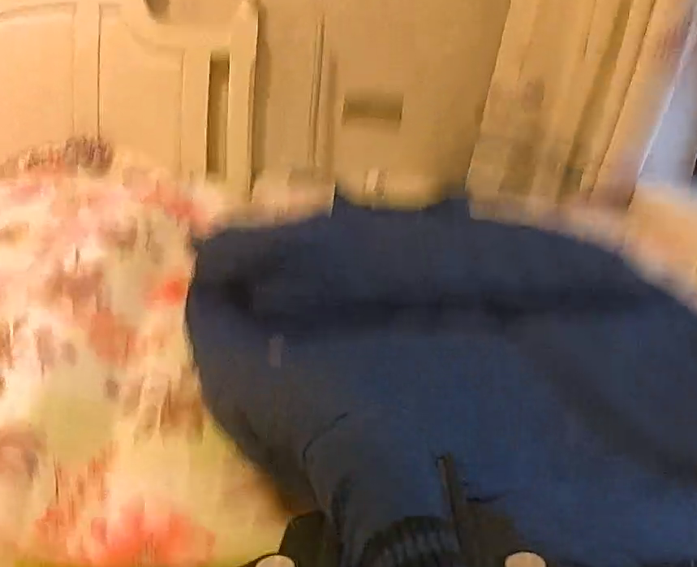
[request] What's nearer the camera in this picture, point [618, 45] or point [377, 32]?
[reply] point [618, 45]
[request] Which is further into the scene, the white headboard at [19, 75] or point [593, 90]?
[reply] white headboard at [19, 75]
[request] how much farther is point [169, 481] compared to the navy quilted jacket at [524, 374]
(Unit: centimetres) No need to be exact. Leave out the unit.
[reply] 10
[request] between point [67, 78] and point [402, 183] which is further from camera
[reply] point [402, 183]
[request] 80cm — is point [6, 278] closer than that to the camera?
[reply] Yes
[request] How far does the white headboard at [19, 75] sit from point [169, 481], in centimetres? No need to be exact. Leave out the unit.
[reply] 141
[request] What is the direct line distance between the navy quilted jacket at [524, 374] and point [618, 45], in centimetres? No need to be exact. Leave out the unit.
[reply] 104
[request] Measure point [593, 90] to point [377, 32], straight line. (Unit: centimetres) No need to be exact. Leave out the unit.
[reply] 66
